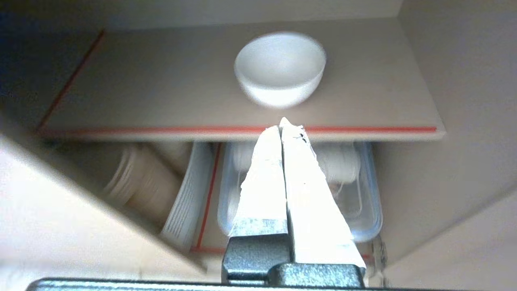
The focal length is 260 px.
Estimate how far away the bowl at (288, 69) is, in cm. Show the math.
Physical span: about 12.4 cm
Edges: (234, 69), (323, 69)
Apparent span = 323 - 234 = 89 px
Depth = focal length * physical span / apparent span = 260 * 12.4 / 89 = 36.2 cm
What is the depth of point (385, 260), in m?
0.507
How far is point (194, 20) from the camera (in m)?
0.494
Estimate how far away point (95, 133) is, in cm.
40.1
